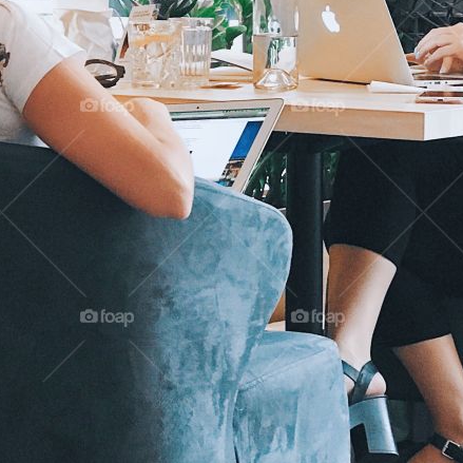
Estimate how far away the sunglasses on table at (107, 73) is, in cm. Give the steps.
Edges: (85, 68), (125, 68)
True span ≈ 6.4 cm
Apparent span = 125 - 85 = 40 px
Focal length ≈ 1590 px
Distance = focal length × true span / apparent span = 1590 × 6.4 / 40 = 254.4 cm
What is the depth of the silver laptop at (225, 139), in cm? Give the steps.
Edges: (168, 109), (282, 109)
True span ≈ 17.3 cm
Apparent span = 282 - 168 = 114 px
Distance = focal length × true span / apparent span = 1590 × 17.3 / 114 = 241.3 cm
